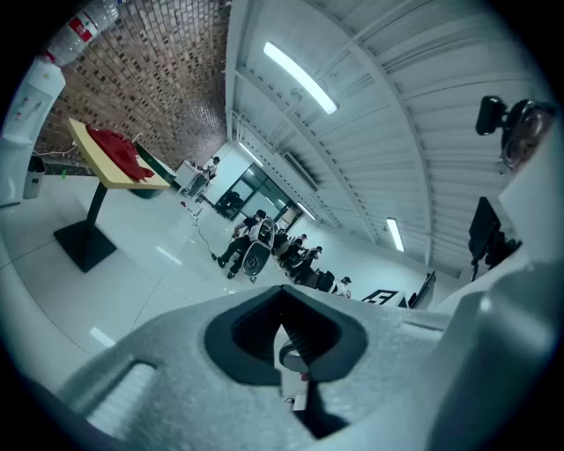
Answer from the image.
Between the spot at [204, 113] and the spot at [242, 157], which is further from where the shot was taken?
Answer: the spot at [242, 157]
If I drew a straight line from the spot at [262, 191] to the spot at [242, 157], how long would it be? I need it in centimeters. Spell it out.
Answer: one hundred forty-seven centimetres
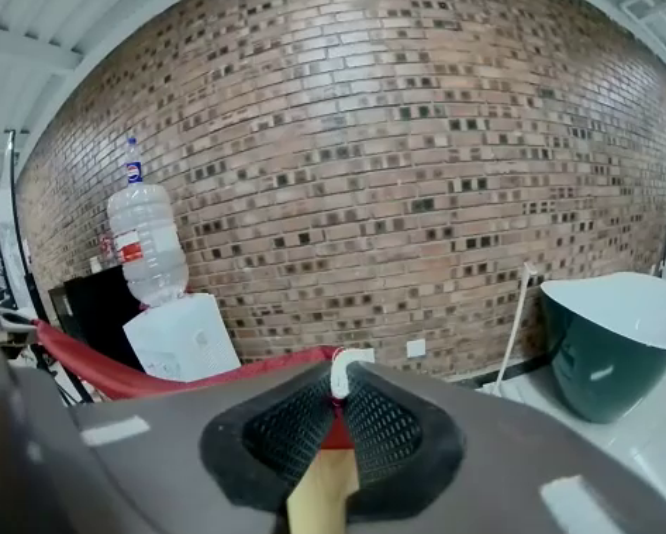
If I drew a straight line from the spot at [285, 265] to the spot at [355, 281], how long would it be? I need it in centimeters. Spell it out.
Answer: thirty-one centimetres
